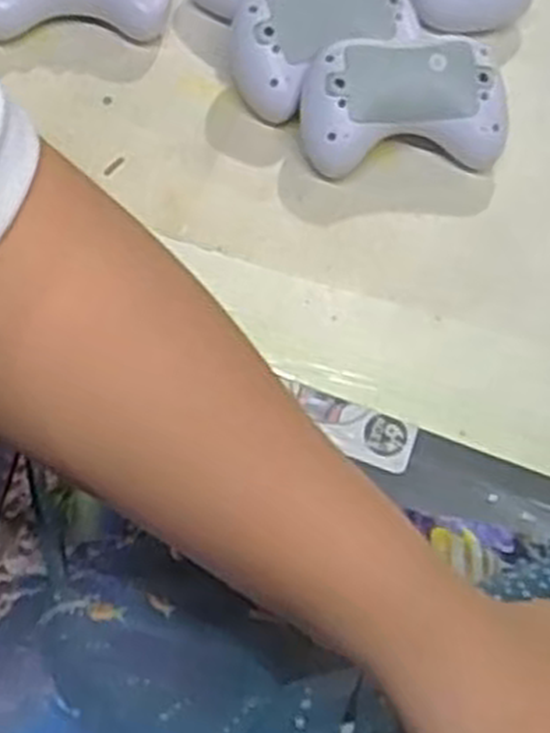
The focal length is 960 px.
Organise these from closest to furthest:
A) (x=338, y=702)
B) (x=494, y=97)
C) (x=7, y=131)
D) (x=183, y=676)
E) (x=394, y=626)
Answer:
1. (x=7, y=131)
2. (x=394, y=626)
3. (x=338, y=702)
4. (x=183, y=676)
5. (x=494, y=97)

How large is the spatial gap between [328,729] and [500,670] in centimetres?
7.2

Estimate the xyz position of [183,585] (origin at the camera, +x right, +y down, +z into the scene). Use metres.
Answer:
(-0.036, 0.085, 0.386)

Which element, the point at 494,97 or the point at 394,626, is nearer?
the point at 394,626

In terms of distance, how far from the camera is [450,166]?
0.541m

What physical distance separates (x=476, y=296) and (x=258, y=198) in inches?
5.01

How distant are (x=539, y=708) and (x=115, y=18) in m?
0.444

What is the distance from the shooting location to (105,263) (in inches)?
10.20

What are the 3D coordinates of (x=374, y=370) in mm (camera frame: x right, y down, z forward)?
(48, 1, 470)

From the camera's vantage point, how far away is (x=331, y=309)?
487mm

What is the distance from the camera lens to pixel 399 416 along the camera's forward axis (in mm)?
460

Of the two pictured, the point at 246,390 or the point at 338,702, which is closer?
the point at 246,390

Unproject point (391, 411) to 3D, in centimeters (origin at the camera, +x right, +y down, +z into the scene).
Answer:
(5.5, 2.0, 46.1)

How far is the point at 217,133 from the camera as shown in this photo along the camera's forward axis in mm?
539

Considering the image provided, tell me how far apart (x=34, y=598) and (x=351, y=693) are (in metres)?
0.125

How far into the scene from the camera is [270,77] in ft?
1.722

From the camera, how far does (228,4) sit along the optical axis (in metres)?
0.577

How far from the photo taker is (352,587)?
275 mm

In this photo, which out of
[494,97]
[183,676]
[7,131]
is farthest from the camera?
[494,97]

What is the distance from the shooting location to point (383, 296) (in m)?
0.495

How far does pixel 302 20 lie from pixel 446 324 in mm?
201

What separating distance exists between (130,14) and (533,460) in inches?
13.33
